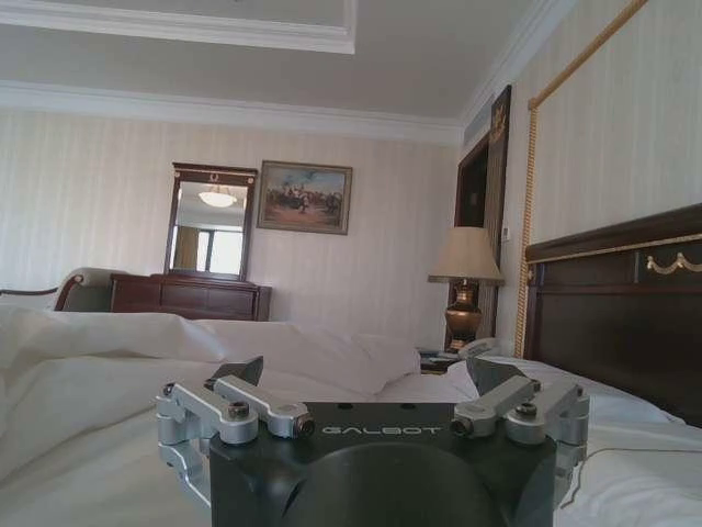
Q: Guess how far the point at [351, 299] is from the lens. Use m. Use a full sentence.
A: The range from the camera to the point at [351, 299] is 3.74 m.
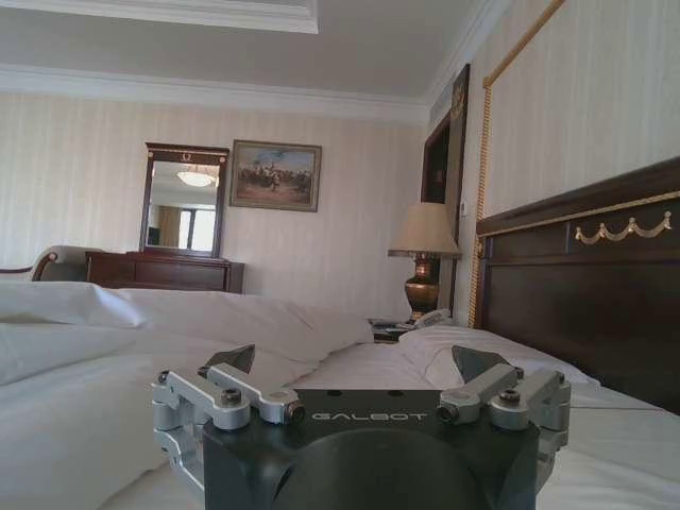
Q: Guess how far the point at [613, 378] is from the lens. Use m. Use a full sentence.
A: The range from the camera to the point at [613, 378] is 1.04 m.
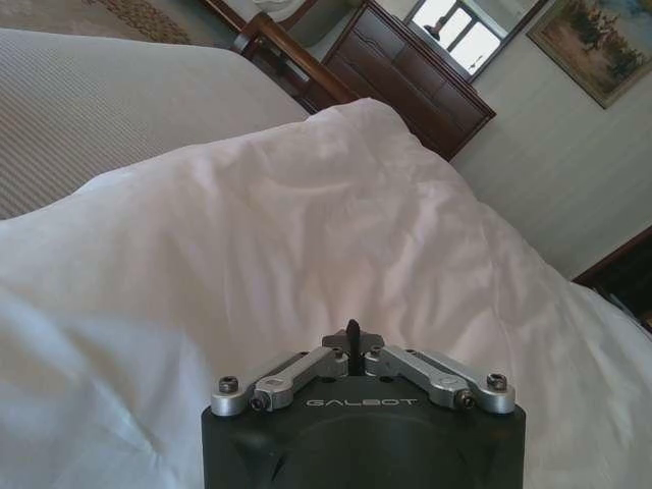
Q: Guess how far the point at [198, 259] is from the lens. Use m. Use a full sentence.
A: The range from the camera to the point at [198, 259] is 0.27 m.
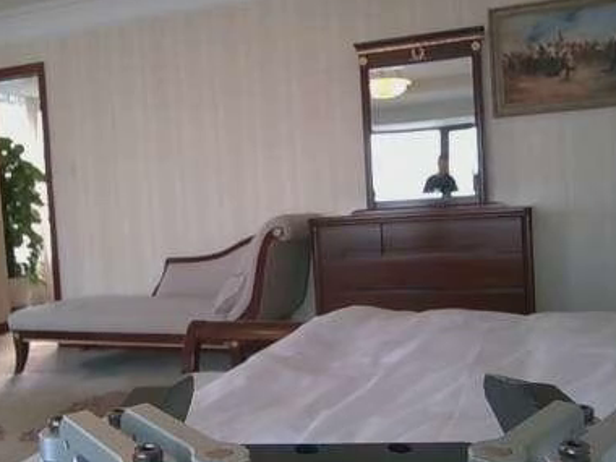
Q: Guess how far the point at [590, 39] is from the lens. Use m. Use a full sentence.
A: The range from the camera to the point at [590, 39] is 3.42 m.
